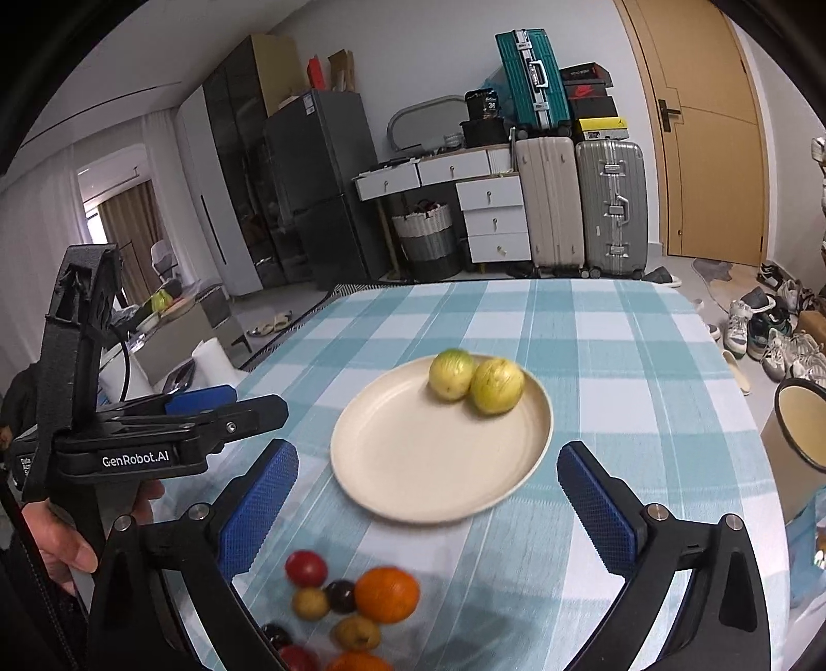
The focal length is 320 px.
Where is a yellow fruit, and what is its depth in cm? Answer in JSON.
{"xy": [497, 385], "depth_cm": 26.5}
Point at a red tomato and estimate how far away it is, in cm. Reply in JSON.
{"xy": [305, 567], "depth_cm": 17.2}
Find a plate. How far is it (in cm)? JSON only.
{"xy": [414, 457], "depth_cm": 26.9}
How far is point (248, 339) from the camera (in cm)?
179.6
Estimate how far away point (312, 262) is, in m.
2.17
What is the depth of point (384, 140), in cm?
188.2
